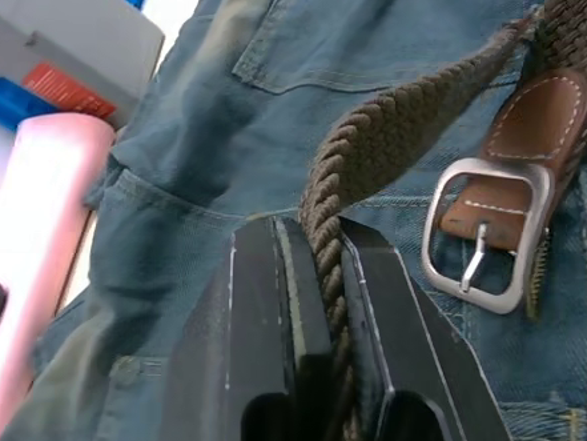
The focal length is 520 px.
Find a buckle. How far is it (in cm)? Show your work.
Position in the image: (538, 177)
Edges: (462, 298), (504, 163)
Apparent span = √((504 - 462)² + (298 - 163)²) = 141 px
Real span ≈ 4.4 cm
Depth = focal length × real span / apparent span = 520 × 4.4 / 141 = 16.2 cm
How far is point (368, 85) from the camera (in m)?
0.259
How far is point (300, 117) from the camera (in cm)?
29.0
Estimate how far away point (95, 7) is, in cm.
49.6
